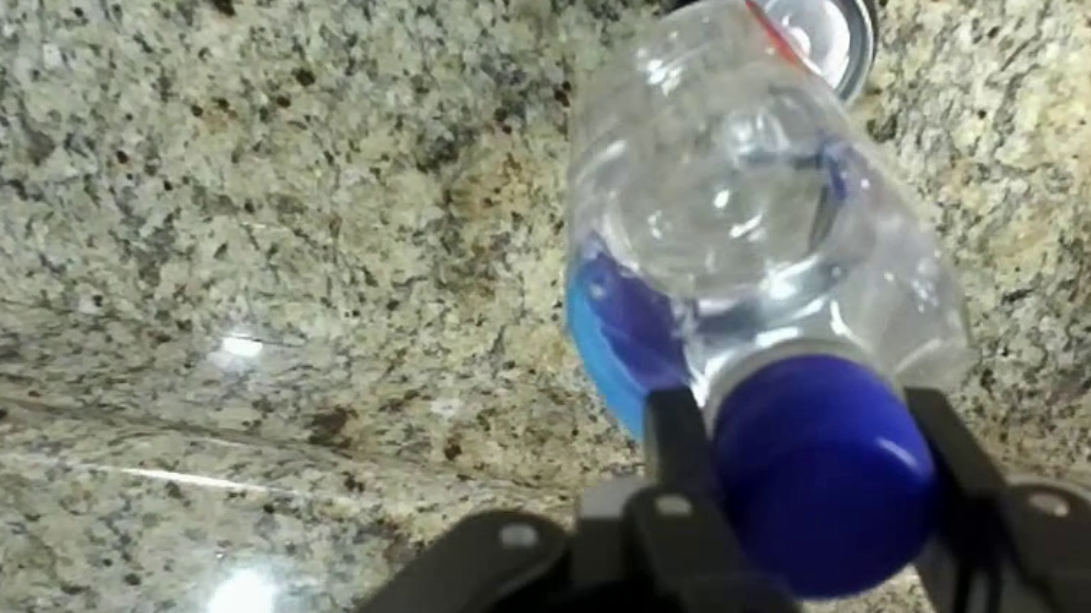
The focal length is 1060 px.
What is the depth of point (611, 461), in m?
0.480
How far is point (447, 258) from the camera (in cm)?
48.4
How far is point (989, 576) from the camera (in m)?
0.131
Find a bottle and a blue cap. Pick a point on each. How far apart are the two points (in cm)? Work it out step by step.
Bottle: pixel (763, 292), depth: about 17.4 cm
Blue cap: pixel (828, 473), depth: about 14.1 cm
Difference in the image plane: about 2.7 cm
Depth difference = 17.4 - 14.1 = 3.3 cm
Distance = sqrt(difference in the image plane^2 + depth difference^2) = sqrt(2.7^2 + 3.3^2) = 4.3 cm
